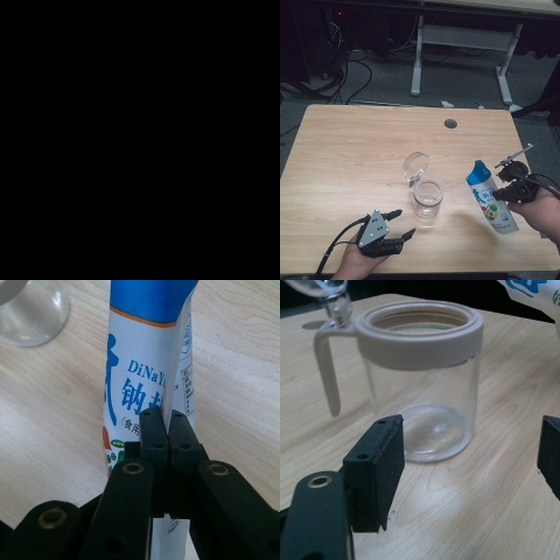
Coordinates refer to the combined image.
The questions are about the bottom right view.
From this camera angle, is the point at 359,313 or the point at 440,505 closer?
the point at 440,505

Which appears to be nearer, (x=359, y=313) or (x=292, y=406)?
(x=292, y=406)

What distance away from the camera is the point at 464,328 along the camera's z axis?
0.457 ft

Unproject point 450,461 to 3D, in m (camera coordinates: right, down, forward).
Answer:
(0.023, 0.030, 0.185)

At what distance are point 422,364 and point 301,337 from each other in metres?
0.339

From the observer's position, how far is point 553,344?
1.134ft

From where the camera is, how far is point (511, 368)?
0.970 feet

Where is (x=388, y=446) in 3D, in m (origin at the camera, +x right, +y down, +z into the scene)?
(-0.010, 0.008, 0.079)

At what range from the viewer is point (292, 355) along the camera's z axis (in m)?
0.354

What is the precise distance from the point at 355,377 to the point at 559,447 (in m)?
0.254

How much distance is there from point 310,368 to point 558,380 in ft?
0.953

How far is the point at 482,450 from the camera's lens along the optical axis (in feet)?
0.628

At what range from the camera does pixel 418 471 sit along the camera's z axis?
0.180 meters

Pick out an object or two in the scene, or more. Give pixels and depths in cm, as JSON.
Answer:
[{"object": "jar", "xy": [419, 379], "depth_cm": 14.5}]

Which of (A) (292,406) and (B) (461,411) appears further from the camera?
(A) (292,406)

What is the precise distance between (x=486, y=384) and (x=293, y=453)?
191mm

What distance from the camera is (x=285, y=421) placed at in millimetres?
238

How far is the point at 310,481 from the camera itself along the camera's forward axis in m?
0.071
